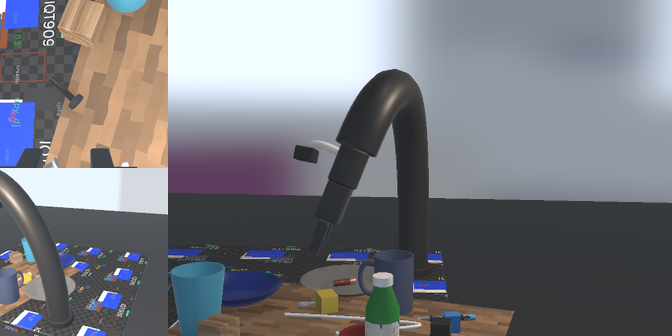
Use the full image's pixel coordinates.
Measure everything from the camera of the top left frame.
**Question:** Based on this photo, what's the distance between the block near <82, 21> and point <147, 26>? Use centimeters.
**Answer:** Roughly 9.9 centimeters.

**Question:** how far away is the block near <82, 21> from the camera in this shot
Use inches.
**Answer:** Roughly 11.1 inches.

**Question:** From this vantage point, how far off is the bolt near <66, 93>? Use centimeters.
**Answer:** Roughly 30.3 centimeters.

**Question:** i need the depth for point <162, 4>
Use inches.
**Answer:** Roughly 12.7 inches.

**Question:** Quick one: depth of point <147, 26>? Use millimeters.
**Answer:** Roughly 319 millimeters.

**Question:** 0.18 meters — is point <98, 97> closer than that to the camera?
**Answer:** No.

